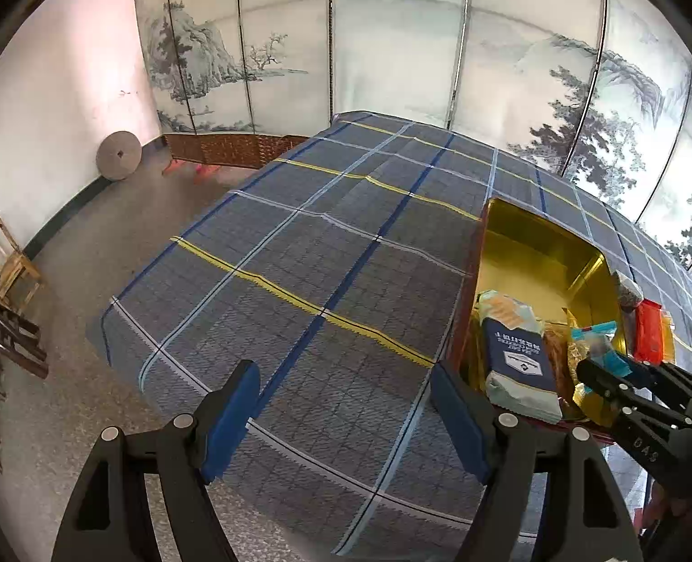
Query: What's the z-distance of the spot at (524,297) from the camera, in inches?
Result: Depth: 9.8in.
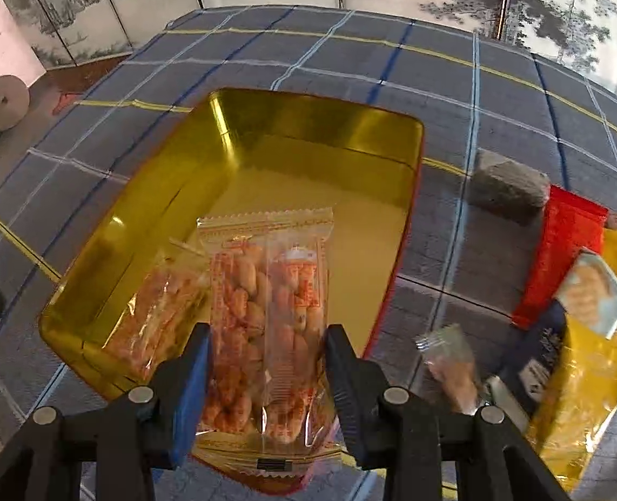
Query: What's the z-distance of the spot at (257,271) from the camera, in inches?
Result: Depth: 4.8in.
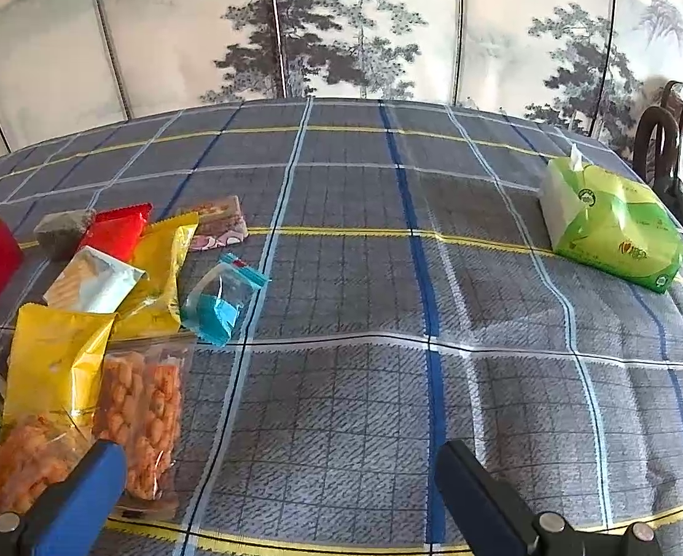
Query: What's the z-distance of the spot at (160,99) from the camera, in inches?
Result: Depth: 37.0in.
